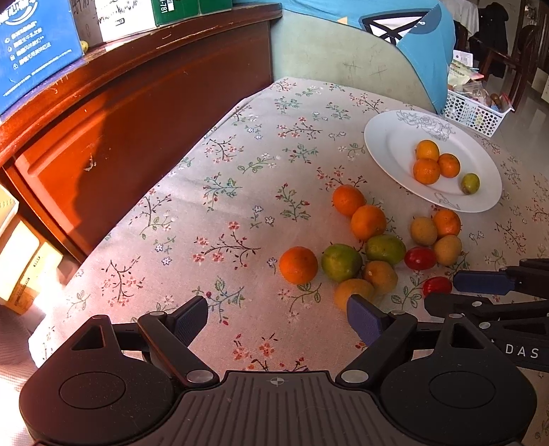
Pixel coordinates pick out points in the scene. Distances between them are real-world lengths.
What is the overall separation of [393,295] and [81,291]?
0.289m

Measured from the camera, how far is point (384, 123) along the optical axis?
0.333 m

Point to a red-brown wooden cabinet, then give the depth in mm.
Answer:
(136,108), 237 mm

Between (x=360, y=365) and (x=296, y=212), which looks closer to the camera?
(x=360, y=365)

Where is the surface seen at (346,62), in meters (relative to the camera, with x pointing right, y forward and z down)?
(0.124, 0.389, -0.283)

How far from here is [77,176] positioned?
0.204 metres

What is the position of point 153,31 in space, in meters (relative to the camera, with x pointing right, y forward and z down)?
(-0.123, 0.197, -0.198)

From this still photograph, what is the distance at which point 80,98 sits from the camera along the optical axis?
0.537 feet

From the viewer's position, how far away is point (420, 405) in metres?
0.043

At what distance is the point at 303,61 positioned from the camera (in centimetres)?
42.5

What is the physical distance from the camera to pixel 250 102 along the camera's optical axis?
1.315 feet

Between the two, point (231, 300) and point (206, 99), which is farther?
point (206, 99)

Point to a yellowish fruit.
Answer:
(352,292)

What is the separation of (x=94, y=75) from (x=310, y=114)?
29.5 centimetres

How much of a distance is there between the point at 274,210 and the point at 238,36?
0.918ft

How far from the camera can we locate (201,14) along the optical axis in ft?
0.743

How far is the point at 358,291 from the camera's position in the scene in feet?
0.580

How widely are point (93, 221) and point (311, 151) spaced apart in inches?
10.53

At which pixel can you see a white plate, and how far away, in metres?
[380, 139], 0.311 metres

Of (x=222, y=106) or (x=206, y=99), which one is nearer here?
(x=206, y=99)

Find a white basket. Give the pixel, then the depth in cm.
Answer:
[472, 111], 91.4 cm
